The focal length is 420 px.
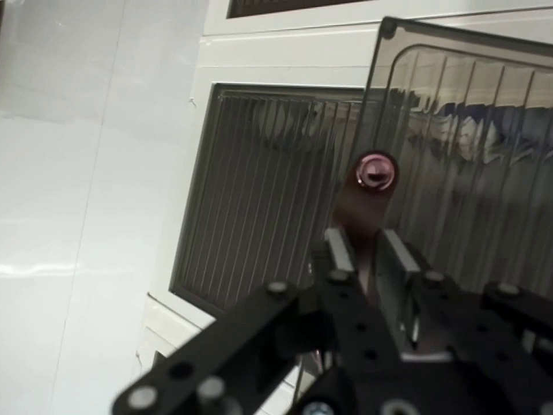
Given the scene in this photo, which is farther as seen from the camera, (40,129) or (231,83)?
(40,129)

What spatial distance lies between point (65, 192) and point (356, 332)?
133.5cm

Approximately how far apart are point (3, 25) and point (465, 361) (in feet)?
7.424

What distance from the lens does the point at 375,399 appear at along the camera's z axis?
74mm

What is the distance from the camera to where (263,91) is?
34.8cm

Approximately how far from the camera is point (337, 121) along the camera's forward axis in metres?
0.300

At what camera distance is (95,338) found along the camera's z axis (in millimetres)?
1058

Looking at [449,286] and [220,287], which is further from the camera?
[220,287]

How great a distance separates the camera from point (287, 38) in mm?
327

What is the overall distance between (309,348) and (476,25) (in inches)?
8.66

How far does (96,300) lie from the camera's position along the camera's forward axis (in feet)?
3.541

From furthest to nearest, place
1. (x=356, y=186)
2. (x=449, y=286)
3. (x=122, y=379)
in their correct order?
(x=122, y=379)
(x=356, y=186)
(x=449, y=286)

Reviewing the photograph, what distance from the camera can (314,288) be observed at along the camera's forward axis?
128 mm

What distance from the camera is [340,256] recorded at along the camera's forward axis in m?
0.145

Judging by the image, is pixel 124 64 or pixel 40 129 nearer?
pixel 124 64

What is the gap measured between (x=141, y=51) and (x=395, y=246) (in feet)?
3.580

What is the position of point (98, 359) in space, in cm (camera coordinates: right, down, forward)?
(-43.4, 37.2, 104.0)

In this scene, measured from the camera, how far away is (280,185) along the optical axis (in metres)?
0.330

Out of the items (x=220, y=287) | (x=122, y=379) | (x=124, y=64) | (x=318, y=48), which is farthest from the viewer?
(x=124, y=64)

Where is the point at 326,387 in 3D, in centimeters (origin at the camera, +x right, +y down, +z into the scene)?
(1.1, 3.8, 8.9)

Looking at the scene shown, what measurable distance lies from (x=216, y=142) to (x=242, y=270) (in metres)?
0.119

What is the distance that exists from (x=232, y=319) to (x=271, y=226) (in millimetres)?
228

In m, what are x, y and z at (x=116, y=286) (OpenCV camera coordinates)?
(-0.383, 0.190, 1.023)
